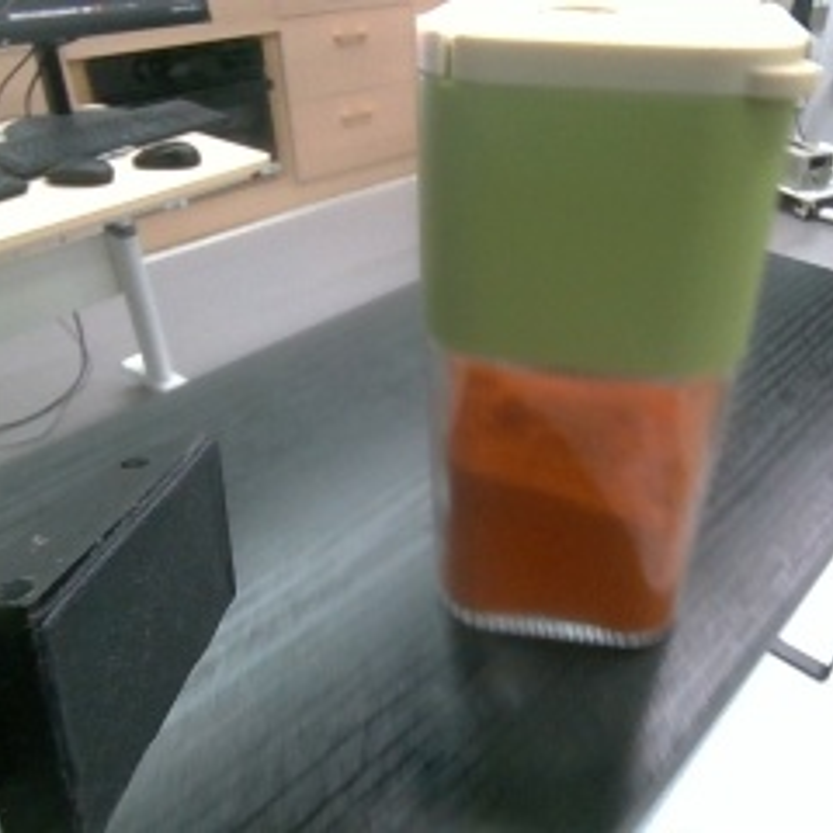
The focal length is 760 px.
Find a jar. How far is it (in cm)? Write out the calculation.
Location: (602, 314)
Endpoints: (432, 324), (751, 324)
Size in pixels = 751 - 432 = 319 px
Actual size ≈ 5.5 cm
Distance from the camera = focal length · actual size / size in pixels = 760 · 5.5 / 319 = 13.1 cm
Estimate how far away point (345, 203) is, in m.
2.89
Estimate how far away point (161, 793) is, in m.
0.14
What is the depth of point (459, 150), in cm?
11.6
